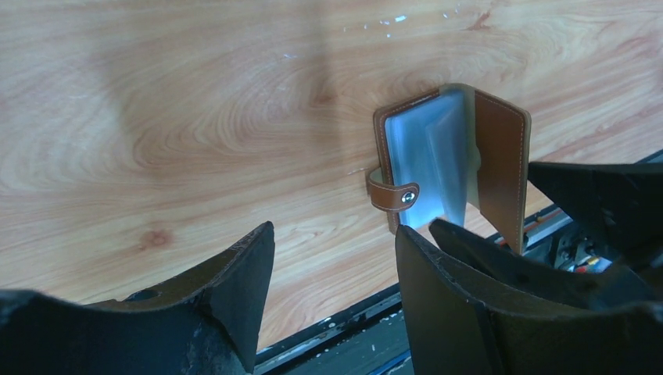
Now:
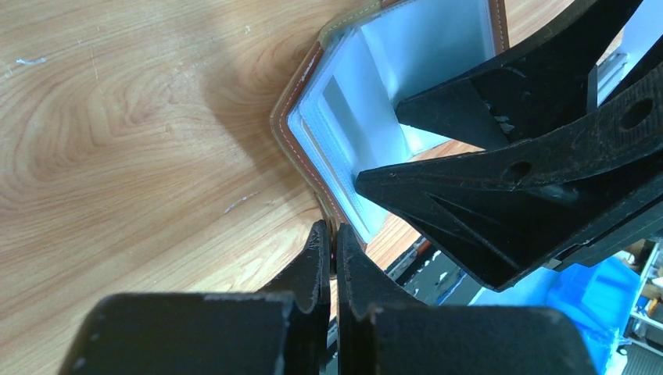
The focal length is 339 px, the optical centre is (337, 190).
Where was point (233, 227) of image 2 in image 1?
[349, 186]
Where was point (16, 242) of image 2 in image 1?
[245, 153]
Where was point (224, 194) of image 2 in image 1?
[351, 162]
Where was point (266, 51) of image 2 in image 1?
[402, 74]
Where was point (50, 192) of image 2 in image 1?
[269, 129]
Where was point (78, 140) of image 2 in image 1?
[292, 103]
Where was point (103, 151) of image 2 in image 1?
[300, 113]
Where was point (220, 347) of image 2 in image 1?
on the gripper
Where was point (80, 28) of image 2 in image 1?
[314, 42]
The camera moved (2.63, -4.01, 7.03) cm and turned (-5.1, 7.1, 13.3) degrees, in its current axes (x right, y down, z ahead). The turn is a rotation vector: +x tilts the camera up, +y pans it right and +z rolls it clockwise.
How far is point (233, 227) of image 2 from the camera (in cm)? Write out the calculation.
In image 1: (349, 186)
Lens distortion: small
With the camera's turn undone = (349, 186) rotated by (5.1, -7.1, -13.3) degrees = (302, 158)
Shift in x = 302 - 233 = 69 px
Pixels from centre = 302 - 337 = -35 px
Depth = (focal length · move right - pixels from centre · move ahead) / shift = (339 · 2.63 - (-35) · 7.03) / 69 = (891.57 - (-246.05)) / 69 = 1137.62 / 69 = 16.5 cm
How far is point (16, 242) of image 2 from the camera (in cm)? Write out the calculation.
In image 1: (245, 153)
Lens distortion: small
With the camera's turn undone = (245, 153) rotated by (5.1, -7.1, -13.3) degrees = (187, 149)
Shift in x = 187 - 16 = 171 px
Pixels from centre = 187 - 337 = -150 px
Depth = (focal length · move right - pixels from centre · move ahead) / shift = (339 · 2.63 - (-150) · 7.03) / 171 = (891.57 - (-1054.5)) / 171 = 1946.07 / 171 = 11.4 cm
